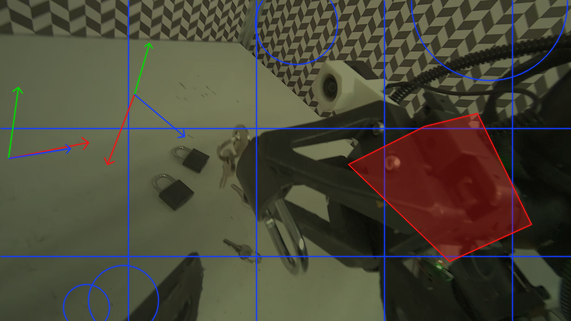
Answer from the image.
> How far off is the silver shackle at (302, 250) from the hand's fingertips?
0.013 metres
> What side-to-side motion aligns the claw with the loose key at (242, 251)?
left: 0.056 metres
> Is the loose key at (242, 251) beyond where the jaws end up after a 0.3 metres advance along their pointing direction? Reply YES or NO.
NO
